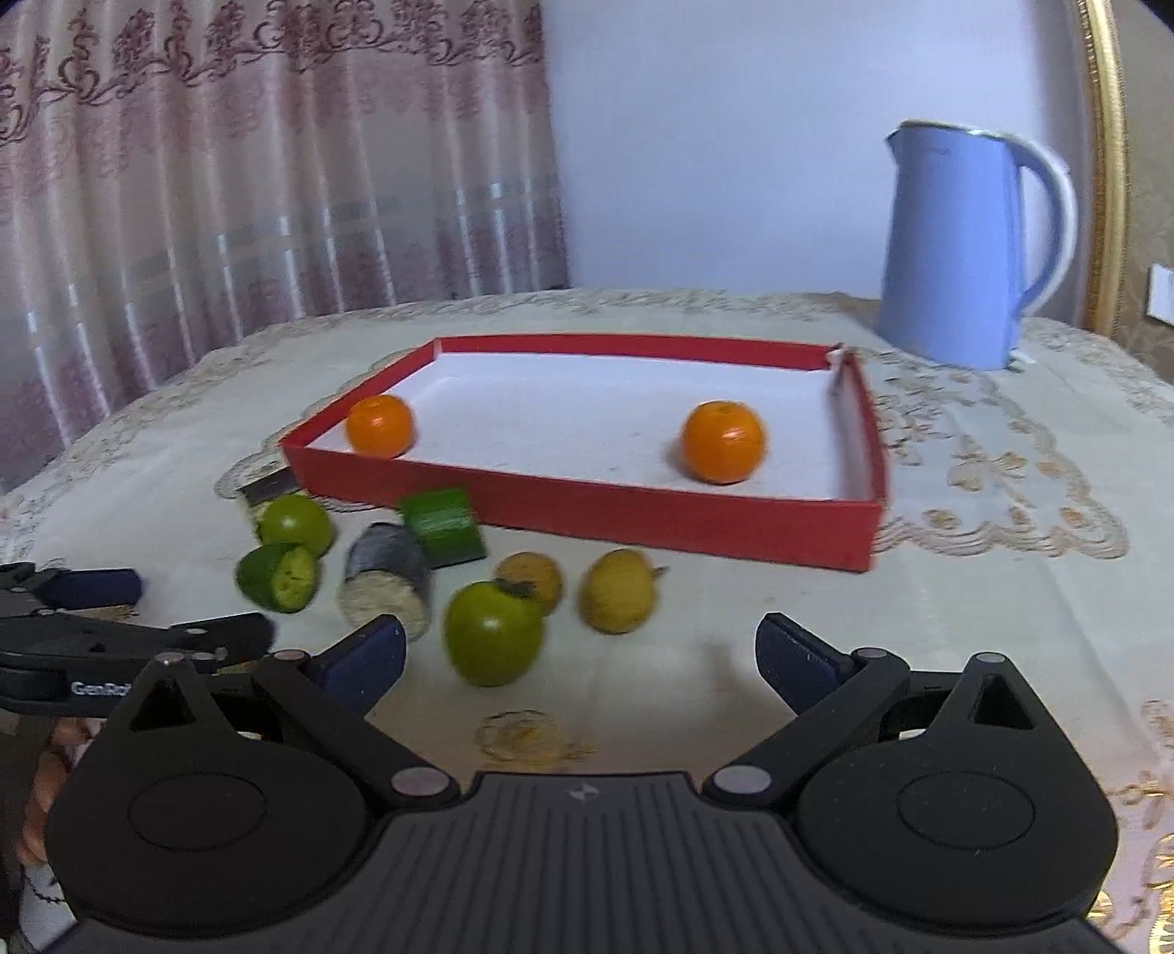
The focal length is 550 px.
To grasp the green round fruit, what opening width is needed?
3.1 cm
